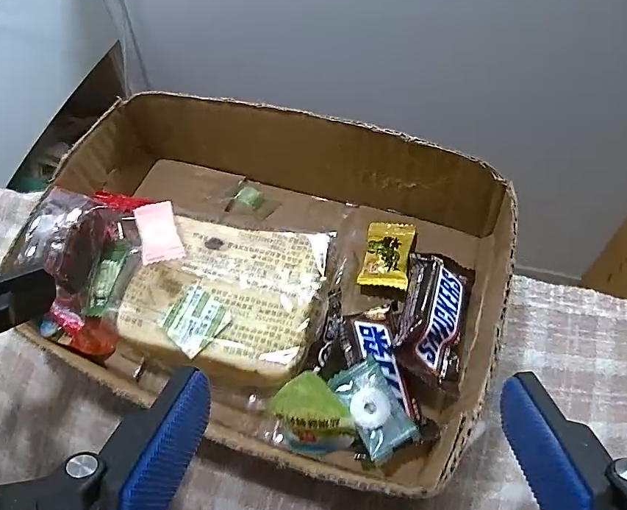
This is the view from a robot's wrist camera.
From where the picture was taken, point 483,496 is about 0.20 metres away.
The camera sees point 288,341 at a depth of 0.21 metres.
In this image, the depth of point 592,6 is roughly 0.43 metres.
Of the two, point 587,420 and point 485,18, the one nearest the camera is point 587,420.
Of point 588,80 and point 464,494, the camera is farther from point 588,80.
